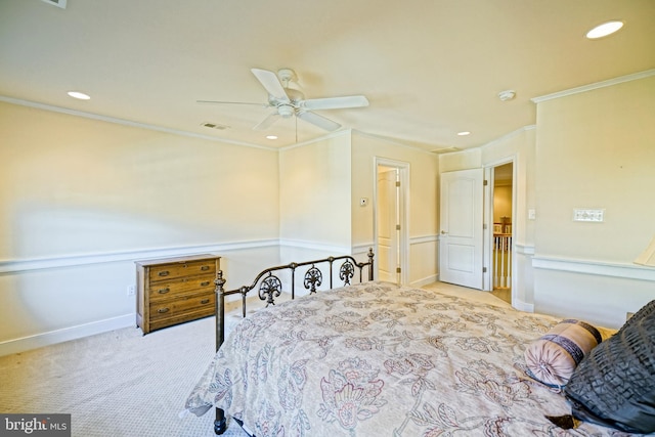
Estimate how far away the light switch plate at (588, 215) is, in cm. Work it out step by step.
Edge pixels: (573, 215), (604, 215)
Physical size ≈ 26.0 cm
Size in the image = 604 − 573 = 31 px
Focal length ≈ 290 px
Depth = focal length × physical size / size in the image = 290 × 26.0 / 31 = 243.2 cm
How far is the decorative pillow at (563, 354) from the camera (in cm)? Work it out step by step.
Edge pixels: (584, 321), (535, 380)
Physical size ≈ 29.3 cm
Size in the image = √((584 − 535)² + (380 − 321)²) = 77 px
Depth = focal length × physical size / size in the image = 290 × 29.3 / 77 = 110.4 cm
